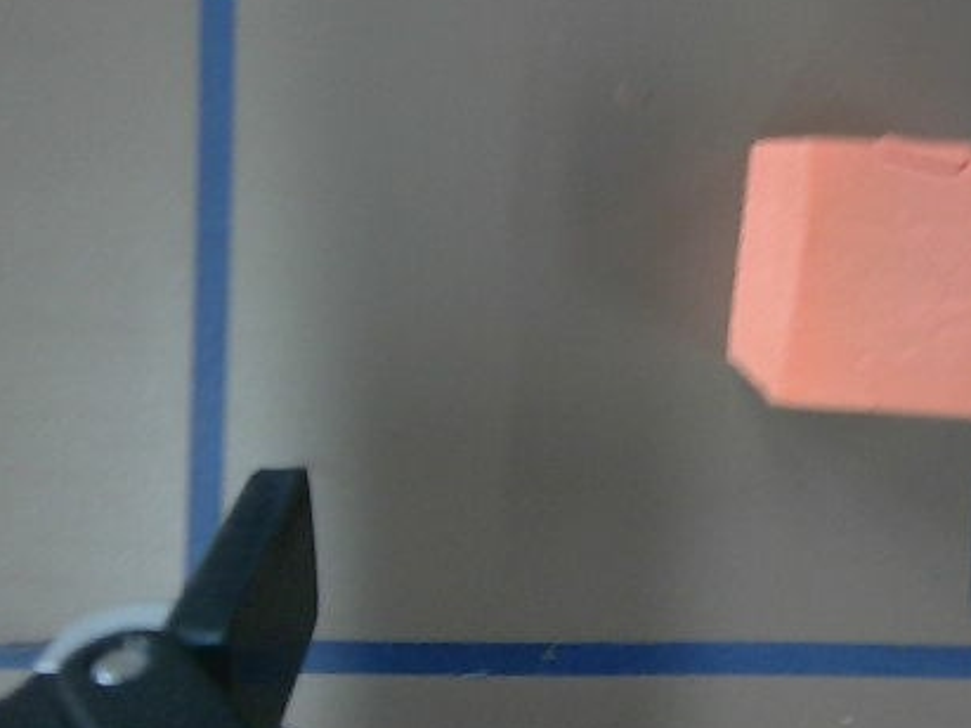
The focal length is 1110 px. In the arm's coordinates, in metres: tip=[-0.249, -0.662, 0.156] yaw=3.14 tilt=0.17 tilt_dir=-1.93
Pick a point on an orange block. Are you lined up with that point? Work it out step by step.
Orange block: pixel (891, 254)
Spot straight below the gripper: (585, 338)
Offset right in the picture ≈ 0.067 m
Offset up in the picture ≈ 0.026 m
Picture right, in the arm's axes = (cos(yaw), sin(yaw)) = (cos(3.14), sin(3.14)) = (-1.000, 0.002)
Picture up, in the arm's axes = (-sin(yaw), cos(yaw)) = (-0.002, -1.000)
Move = offset right · picture right + offset up · picture up = 0.067 · (-1.000, 0.002) + 0.026 · (-0.002, -1.000) = (-0.067, -0.026) m
Target = tip + move = (-0.249, -0.662) + (-0.067, -0.026) = (-0.316, -0.688) m
Length of the move = √((-0.067)² + (-0.026)²) = 0.072 m
Lined up (within 0.02 m)? 0.072 ≥ 0.02, so no
